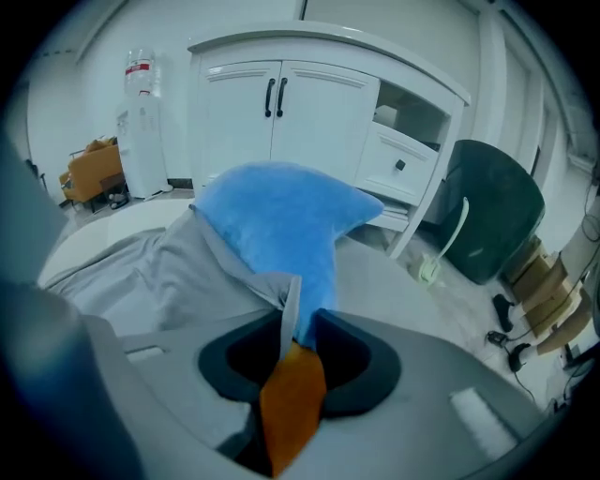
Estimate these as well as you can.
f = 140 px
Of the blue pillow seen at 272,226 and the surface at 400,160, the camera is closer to the blue pillow seen at 272,226.
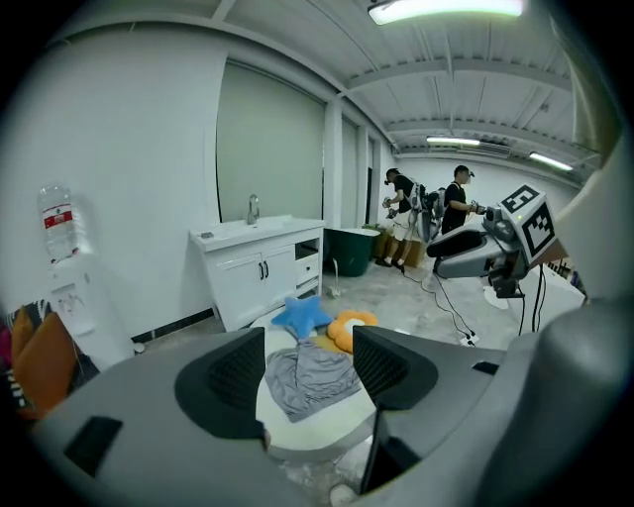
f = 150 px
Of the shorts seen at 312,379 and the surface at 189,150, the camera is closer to the shorts seen at 312,379.
